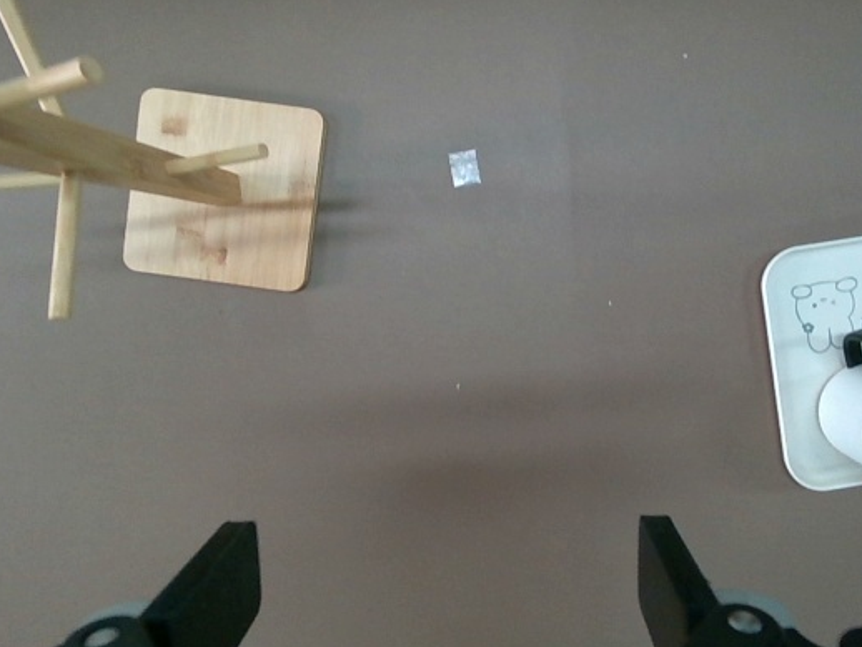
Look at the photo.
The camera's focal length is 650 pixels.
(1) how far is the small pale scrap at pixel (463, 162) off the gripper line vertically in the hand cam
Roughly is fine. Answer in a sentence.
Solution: Offset is 14 centimetres up.
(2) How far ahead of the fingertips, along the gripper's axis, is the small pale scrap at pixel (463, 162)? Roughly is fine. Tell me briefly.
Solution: Roughly 41 centimetres ahead of the tips.
